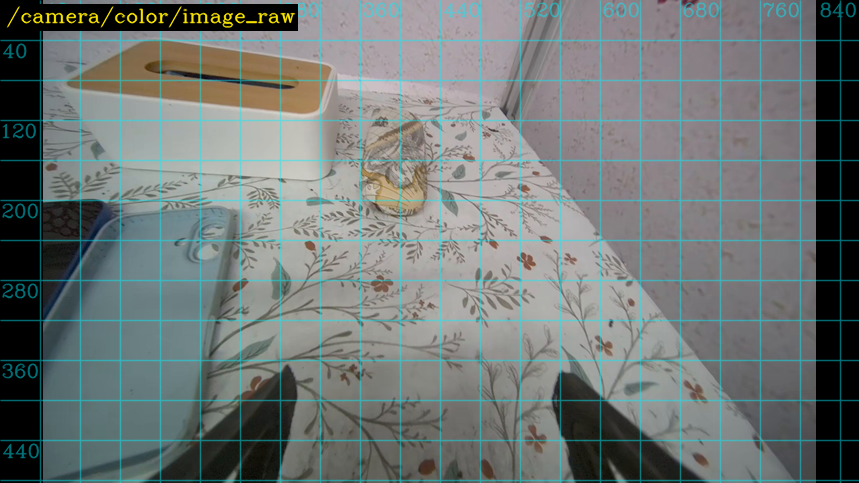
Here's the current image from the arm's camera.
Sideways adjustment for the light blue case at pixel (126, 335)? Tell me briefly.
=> 16.7 cm to the left, approximately.
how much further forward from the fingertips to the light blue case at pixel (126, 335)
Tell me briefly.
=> 4.7 cm.
